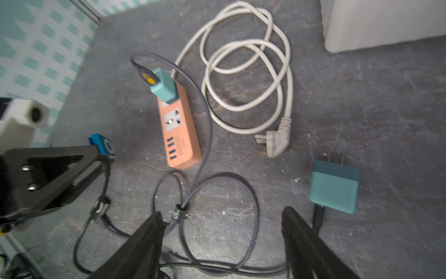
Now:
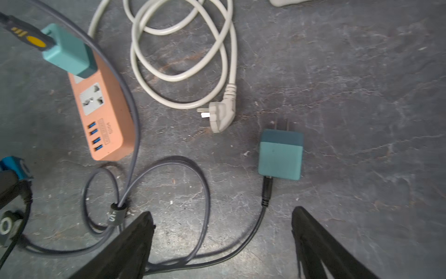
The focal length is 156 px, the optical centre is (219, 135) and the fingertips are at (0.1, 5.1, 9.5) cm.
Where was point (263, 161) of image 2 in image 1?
[315, 189]
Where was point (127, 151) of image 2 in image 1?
[192, 162]
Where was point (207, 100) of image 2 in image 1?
[262, 128]
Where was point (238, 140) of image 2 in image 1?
[289, 166]
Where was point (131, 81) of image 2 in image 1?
[199, 108]
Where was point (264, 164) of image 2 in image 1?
[317, 193]
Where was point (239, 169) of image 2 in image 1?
[289, 194]
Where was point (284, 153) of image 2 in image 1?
[338, 186]
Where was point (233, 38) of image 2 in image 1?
[289, 78]
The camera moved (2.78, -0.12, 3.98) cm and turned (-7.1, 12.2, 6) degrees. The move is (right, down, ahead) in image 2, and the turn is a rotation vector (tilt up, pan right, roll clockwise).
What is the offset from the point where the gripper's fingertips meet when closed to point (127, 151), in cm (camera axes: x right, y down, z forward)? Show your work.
In image 1: (192, 162)
Lens distortion: small
With the camera's turn undone = (192, 162) rotated by (7.1, -12.2, -6) degrees = (159, 148)
Disparity in x = 159 - 127 = 32 px
Pixels from centre = 159 - 219 = -60 px
Depth = (focal length × move right - pixels from centre × move ahead) / disparity = (156 × 2.78 - (-60) × 3.98) / 32 = (433.68 - (-238.8)) / 32 = 672.48 / 32 = 21.0 cm
Right of the camera ≈ -12.4 cm
Down from the camera ≈ 2.0 cm
Offset = (right, down, depth) - fingertips = (-12.4, 2.0, 21.0) - (0.1, 5.1, 9.5) = (-12.5, -3.1, 11.5) cm
If I closed now, would that point be between the fingertips? no
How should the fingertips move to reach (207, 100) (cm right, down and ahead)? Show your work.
In image 1: (262, 128)
Lens distortion: small
With the camera's turn undone = (262, 128) rotated by (7.1, -12.2, -6) degrees = (226, 106)
Disparity in x = 226 - 207 = 19 px
Pixels from centre = 226 - 219 = 7 px
Depth = (focal length × move right - pixels from centre × move ahead) / disparity = (156 × 2.78 - 7 × 3.98) / 19 = (433.68 - 27.86) / 19 = 405.82 / 19 = 21.4 cm
Right of the camera ≈ -1.6 cm
Down from the camera ≈ -4.4 cm
Offset = (right, down, depth) - fingertips = (-1.6, -4.4, 21.4) - (0.1, 5.1, 9.5) = (-1.7, -9.5, 11.9) cm
If I closed now, would that point be between the fingertips? no
